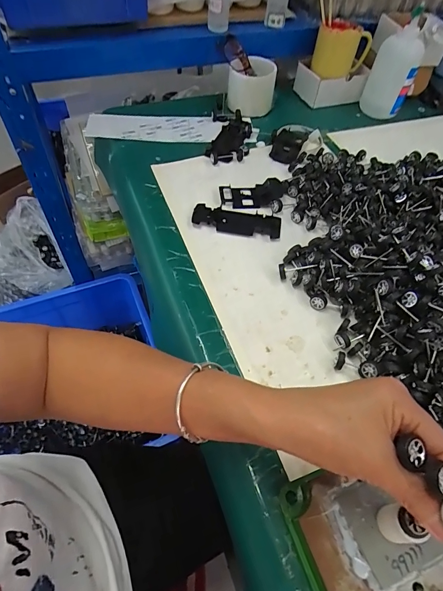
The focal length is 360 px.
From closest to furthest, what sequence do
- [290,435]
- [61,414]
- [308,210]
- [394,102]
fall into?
1. [290,435]
2. [61,414]
3. [308,210]
4. [394,102]

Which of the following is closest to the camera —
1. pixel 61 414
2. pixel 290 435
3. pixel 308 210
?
pixel 290 435

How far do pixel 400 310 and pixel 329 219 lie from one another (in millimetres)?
188

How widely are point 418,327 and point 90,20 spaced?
65.9cm

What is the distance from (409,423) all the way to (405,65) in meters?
0.678

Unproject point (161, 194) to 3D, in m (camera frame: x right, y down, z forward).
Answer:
(-0.090, -0.152, 0.534)

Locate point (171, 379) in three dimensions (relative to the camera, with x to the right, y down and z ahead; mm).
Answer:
(-40, 67, 283)

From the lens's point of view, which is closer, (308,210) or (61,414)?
(61,414)

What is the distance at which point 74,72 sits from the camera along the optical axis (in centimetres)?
60.6

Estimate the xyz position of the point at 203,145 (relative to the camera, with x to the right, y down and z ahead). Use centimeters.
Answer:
(-3.1, -26.1, 61.8)

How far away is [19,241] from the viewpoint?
1.127 metres

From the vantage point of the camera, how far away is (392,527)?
0.882ft

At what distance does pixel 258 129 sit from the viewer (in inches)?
25.50

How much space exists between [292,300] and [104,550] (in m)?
0.334

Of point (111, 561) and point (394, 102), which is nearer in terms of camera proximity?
point (111, 561)

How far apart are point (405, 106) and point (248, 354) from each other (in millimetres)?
684

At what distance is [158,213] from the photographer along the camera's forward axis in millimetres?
508

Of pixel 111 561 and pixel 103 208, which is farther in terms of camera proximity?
pixel 103 208

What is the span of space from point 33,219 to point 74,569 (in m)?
1.120

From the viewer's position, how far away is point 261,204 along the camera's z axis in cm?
53.6

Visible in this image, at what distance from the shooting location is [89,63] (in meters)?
0.598

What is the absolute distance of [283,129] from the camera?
25.38 inches

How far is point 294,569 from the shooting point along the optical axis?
0.951 feet
